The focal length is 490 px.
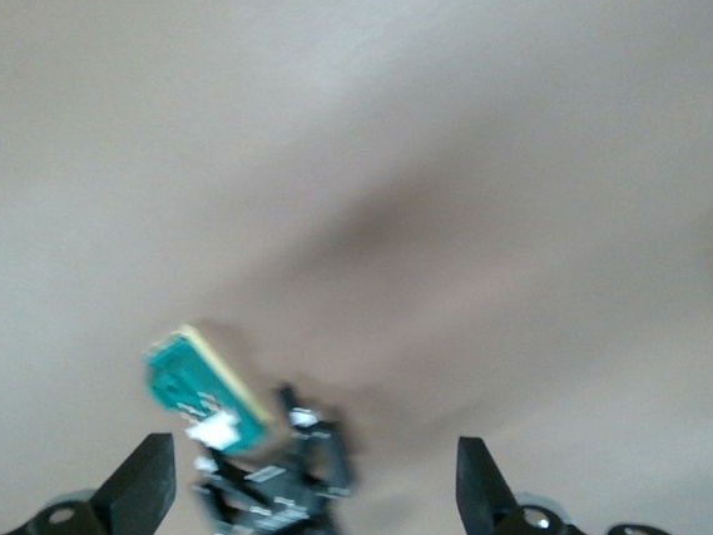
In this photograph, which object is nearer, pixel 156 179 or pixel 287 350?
pixel 156 179

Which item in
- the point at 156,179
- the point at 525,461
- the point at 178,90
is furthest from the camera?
the point at 525,461

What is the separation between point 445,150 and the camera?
357mm

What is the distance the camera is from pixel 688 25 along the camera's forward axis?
1.046 feet

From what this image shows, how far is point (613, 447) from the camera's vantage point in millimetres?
447

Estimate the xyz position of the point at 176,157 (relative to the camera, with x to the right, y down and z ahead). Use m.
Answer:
(-0.138, -0.084, 0.369)

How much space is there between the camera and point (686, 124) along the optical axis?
34.1 centimetres

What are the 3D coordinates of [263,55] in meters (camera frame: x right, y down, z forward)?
(-0.065, -0.148, 0.339)

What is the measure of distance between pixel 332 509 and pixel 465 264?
295 mm

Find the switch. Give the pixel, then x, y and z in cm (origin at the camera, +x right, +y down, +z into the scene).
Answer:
(201, 389), at (-12.8, 10.0, 39.7)

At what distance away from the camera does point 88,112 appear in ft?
1.179

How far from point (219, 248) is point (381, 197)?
0.138m

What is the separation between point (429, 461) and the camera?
466 millimetres

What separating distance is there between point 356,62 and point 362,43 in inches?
0.50

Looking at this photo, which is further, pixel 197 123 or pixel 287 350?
pixel 287 350

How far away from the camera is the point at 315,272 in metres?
0.398

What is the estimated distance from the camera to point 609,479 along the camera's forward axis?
18.13 inches

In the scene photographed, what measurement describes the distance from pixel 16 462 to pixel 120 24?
44.9 cm
